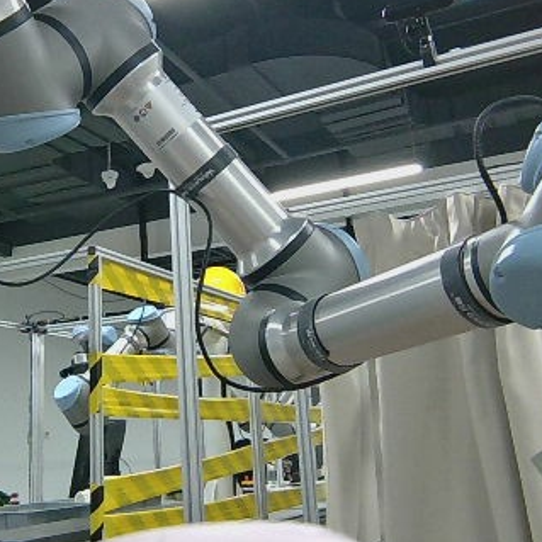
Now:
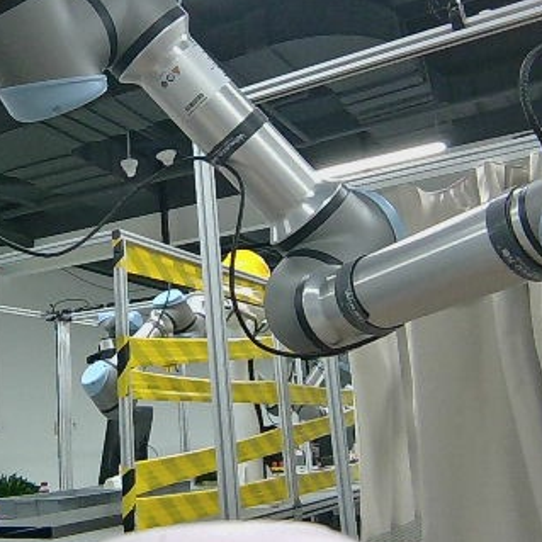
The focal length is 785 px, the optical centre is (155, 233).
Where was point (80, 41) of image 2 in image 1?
[54, 76]
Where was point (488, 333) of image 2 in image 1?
[454, 361]
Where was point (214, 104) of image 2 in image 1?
[186, 139]
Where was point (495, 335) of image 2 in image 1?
[460, 363]
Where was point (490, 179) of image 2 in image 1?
[459, 209]
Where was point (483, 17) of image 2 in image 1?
[454, 55]
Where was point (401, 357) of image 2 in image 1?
[370, 380]
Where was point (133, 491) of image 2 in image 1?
[101, 508]
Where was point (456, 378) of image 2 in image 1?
[421, 403]
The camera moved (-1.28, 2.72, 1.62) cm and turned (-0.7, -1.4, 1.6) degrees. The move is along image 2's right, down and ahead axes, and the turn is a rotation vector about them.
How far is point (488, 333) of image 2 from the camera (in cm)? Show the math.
In image 1: (454, 361)
Lens distortion: small
Without the rotation = (454, 361) rotated by (0.7, 1.4, -1.6) degrees = (479, 344)
Disparity in y = 344 - 333 = 11 px
Pixels from centre = 344 - 233 = 111 px
Depth = (focal length * move down - pixels from centre * move ahead) / disparity = (785 * 2.72 - 111 * 1.62) / 11 = (2135.2 - 179.82) / 11 = 1955.38 / 11 = 177.8 cm
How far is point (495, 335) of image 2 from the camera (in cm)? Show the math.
In image 1: (460, 363)
Lens distortion: small
Without the rotation = (460, 363) rotated by (0.7, 1.4, -1.6) degrees = (485, 346)
Disparity in y = 346 - 335 = 11 px
Pixels from centre = 346 - 233 = 113 px
Depth = (focal length * move down - pixels from centre * move ahead) / disparity = (785 * 2.72 - 113 * 1.62) / 11 = (2135.2 - 183.06) / 11 = 1952.14 / 11 = 177.5 cm
